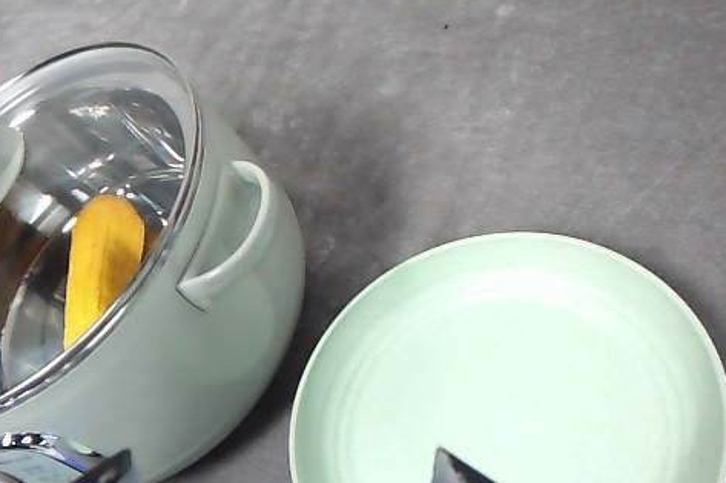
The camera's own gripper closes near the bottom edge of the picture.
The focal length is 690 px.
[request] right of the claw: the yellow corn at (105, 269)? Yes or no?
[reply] no
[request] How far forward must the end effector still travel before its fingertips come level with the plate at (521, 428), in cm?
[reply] ~18 centimetres
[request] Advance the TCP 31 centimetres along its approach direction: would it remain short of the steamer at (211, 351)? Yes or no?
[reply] no
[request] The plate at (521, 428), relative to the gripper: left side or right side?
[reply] right
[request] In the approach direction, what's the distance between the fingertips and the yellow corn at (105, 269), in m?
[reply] ~0.27 metres
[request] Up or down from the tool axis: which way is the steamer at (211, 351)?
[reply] down
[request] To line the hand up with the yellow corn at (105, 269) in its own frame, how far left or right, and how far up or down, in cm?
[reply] left 10 centimetres, down 4 centimetres
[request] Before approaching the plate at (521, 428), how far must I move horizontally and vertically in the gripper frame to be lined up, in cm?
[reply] right 11 centimetres, down 9 centimetres
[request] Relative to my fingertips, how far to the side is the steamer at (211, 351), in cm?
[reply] left 4 centimetres
